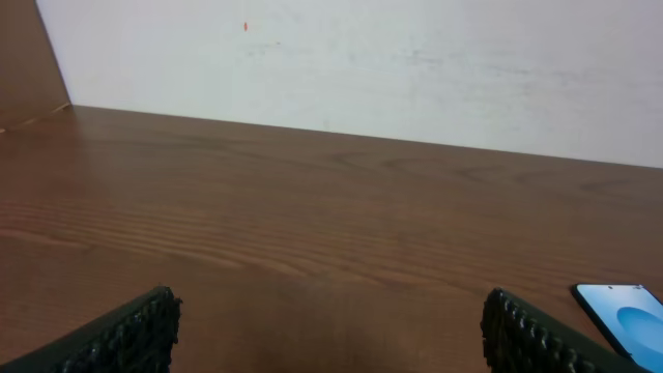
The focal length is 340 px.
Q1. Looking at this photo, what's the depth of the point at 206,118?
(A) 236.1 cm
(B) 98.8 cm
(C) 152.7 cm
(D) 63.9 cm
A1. D

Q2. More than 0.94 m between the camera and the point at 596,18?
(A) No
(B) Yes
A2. A

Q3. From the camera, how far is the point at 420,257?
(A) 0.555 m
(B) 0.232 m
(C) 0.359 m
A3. C

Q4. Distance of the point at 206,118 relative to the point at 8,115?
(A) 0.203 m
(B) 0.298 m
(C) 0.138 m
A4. B

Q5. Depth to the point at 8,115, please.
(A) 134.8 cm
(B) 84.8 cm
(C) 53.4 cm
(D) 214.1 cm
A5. C

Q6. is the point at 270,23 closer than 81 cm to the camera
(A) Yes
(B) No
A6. A

